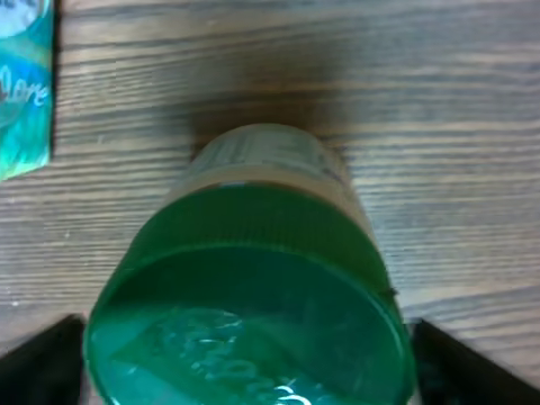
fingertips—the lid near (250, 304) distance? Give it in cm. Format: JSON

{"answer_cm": 3.6}

